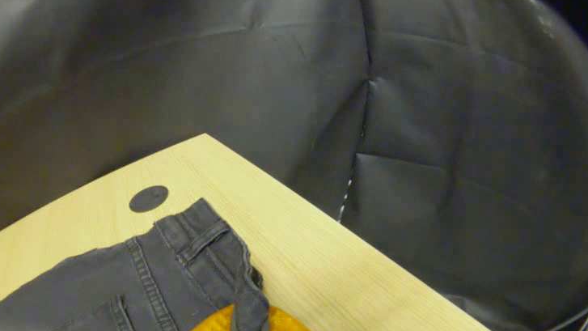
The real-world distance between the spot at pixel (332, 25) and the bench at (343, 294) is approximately 558 mm.
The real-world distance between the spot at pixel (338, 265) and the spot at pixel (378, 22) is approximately 605 mm.
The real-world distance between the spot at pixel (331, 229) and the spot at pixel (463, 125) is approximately 525 mm.
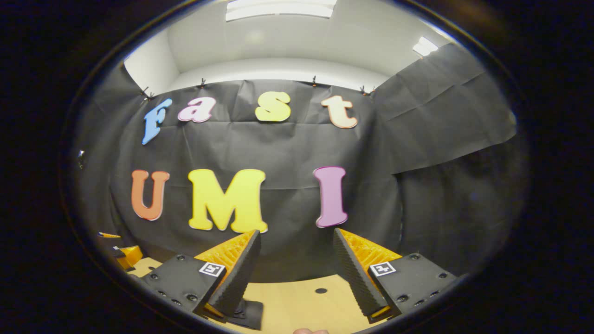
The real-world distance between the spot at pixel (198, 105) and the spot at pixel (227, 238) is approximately 806 mm.
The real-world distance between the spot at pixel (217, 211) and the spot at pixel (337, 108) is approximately 902 mm.
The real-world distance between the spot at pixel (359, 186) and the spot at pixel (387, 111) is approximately 606 mm.
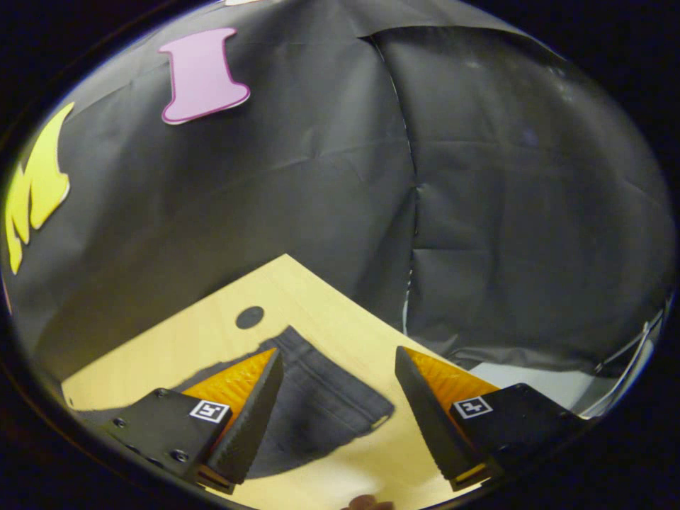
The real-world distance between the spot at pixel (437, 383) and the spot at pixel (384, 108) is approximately 622 mm.
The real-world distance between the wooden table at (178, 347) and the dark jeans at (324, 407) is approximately 286 mm.
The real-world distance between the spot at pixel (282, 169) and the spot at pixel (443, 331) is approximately 863 mm.
